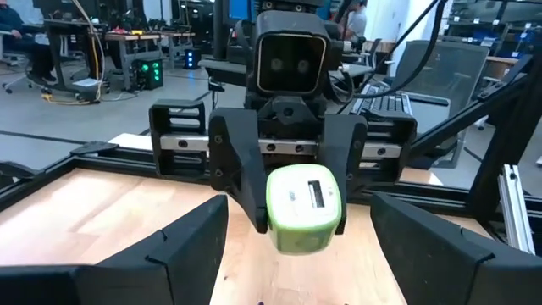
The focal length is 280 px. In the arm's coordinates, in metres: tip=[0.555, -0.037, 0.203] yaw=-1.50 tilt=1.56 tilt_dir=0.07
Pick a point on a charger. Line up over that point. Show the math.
Charger: pixel (301, 191)
Where the gripper would land: (298, 203)
Gap right in the image ≈ 0.001 m
Gap up in the image ≈ 0.001 m
Image right, in the arm's axes = (cos(yaw), sin(yaw)) = (cos(-1.50), sin(-1.50)) = (0.071, -0.997)
Image up, in the arm's axes = (-sin(yaw), cos(yaw)) = (0.997, 0.071)
Move = gap right × image right + gap up × image up = 0.001 × (0.071, -0.997) + 0.001 × (0.997, 0.071) = (0.001, -0.001) m
New position = tip + move = (0.555, -0.037) + (0.001, -0.001) = (0.556, -0.038) m
Length of the move = √(0.001² + (-0.001)²) = 0.001 m
Lined up before the move (within 0.02 m)? 0.001 < 0.02, so yes
